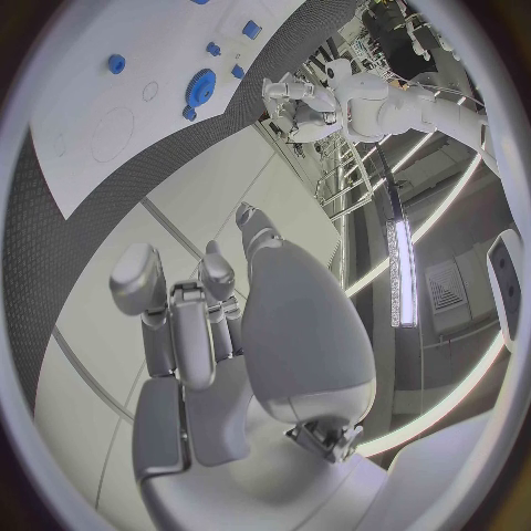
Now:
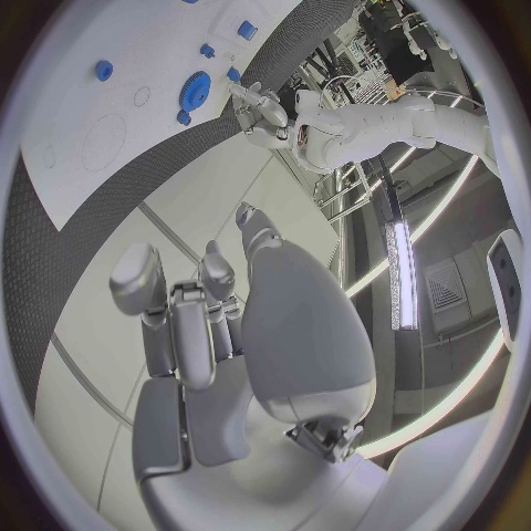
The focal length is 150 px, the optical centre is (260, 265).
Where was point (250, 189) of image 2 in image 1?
[251, 188]
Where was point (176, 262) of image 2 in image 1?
[177, 261]
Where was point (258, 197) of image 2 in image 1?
[260, 194]
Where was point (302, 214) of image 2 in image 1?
[304, 211]
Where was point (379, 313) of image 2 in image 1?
[380, 313]
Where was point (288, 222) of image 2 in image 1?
[289, 220]
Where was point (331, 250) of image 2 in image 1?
[332, 249]
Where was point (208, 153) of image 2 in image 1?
[211, 149]
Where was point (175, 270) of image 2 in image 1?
[176, 269]
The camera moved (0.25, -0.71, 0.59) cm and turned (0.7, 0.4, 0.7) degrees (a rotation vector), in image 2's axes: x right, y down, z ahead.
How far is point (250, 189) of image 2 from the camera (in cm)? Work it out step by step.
Match in image 1: (251, 188)
Lens distortion: too large to triangulate
Depth ≈ 114.6 cm
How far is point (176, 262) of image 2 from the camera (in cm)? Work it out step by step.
Match in image 1: (177, 261)
Lens distortion: too large to triangulate
Depth ≈ 88.1 cm
